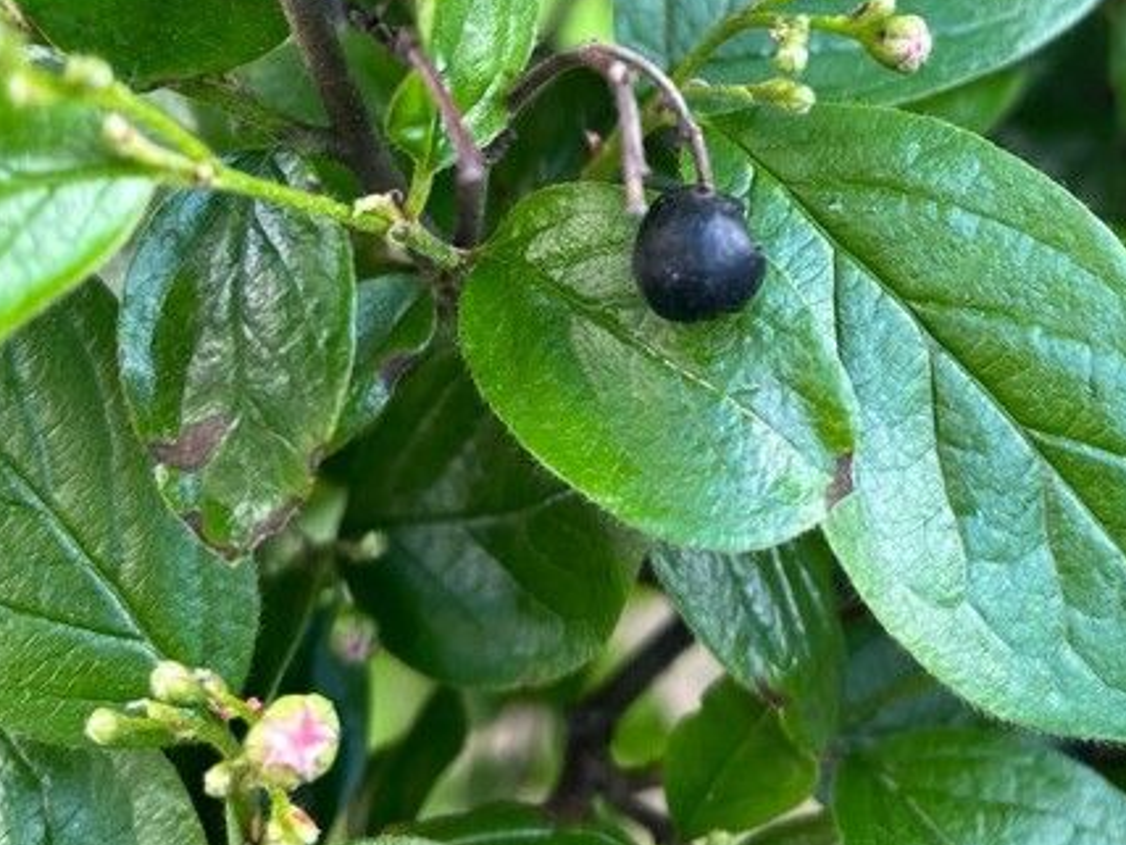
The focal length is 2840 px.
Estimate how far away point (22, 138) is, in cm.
16.9
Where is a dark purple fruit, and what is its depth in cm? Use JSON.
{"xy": [695, 256], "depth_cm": 18.3}
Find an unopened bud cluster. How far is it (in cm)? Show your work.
Location: (243, 762)
Edge pixels: (96, 709), (309, 783)
Size in the image = sqrt((309 - 96)**2 + (783 - 709)**2) = 225 px
Physical size ~ 1.5 cm
Distance = focal length * physical size / size in the image = 2840 * 1.5 / 225 = 18.9 cm
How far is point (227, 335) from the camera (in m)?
0.199
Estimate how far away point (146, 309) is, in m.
0.200
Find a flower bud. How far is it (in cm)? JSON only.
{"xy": [295, 741], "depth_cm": 18.6}
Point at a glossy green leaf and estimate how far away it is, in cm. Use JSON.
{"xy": [1027, 438], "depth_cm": 20.1}
